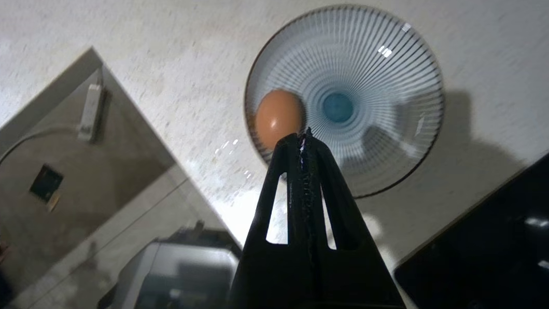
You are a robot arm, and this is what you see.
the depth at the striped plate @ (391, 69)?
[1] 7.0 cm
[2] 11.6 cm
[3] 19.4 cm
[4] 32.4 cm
4
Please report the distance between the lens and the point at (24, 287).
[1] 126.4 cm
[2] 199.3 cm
1
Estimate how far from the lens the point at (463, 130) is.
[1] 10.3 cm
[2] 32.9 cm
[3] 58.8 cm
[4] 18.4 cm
2
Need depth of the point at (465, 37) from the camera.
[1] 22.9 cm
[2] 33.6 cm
2
